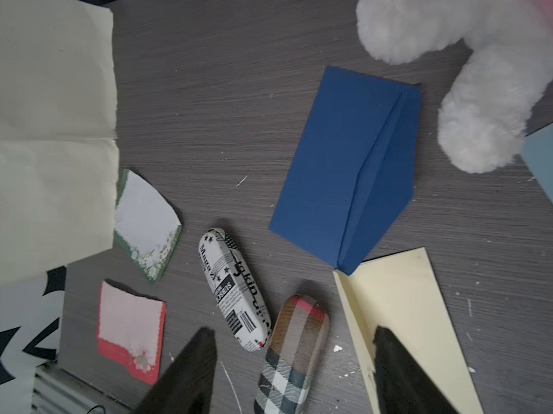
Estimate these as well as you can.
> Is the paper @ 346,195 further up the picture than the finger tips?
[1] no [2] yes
2
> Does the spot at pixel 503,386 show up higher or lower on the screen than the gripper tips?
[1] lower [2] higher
1
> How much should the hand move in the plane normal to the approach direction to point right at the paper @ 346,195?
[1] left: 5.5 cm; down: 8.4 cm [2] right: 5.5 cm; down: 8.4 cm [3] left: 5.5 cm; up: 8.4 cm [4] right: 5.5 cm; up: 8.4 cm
2
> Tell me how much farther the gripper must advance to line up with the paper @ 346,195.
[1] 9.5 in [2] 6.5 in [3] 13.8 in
1
